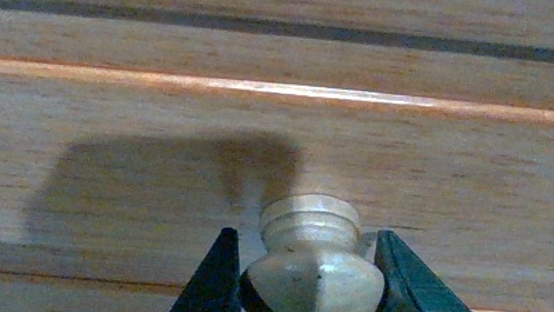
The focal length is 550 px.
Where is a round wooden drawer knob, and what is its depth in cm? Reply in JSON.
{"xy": [312, 283], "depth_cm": 8.3}
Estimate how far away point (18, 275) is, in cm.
12.4
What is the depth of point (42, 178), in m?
0.092
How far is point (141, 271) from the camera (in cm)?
11.9
